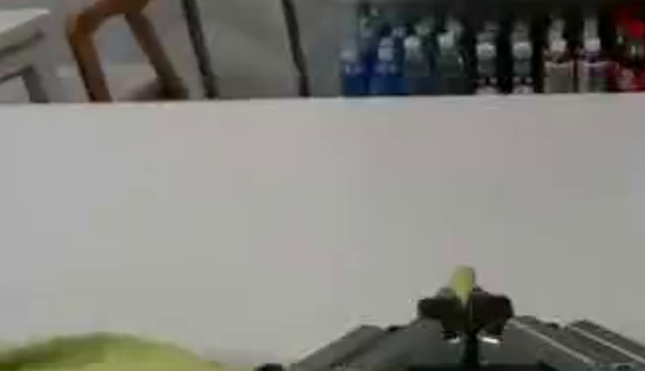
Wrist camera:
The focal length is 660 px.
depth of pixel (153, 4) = 2210 mm
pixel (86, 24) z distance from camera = 1463 mm
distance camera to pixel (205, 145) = 600 mm
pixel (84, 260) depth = 476 mm
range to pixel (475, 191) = 454 mm
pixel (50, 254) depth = 489 mm
